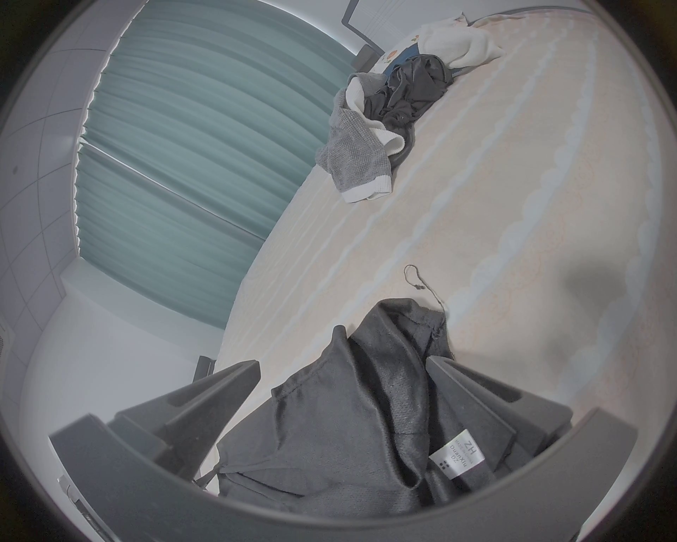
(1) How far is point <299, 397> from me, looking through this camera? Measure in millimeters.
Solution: 168 mm
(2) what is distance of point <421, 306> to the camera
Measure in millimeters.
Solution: 125 mm
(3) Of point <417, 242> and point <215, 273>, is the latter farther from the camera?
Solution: yes
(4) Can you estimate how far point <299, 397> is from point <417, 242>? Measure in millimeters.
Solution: 194 mm
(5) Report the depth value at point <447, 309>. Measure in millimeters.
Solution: 109 mm
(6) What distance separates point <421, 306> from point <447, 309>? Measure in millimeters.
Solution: 20 mm
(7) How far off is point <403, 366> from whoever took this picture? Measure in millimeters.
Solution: 100 mm
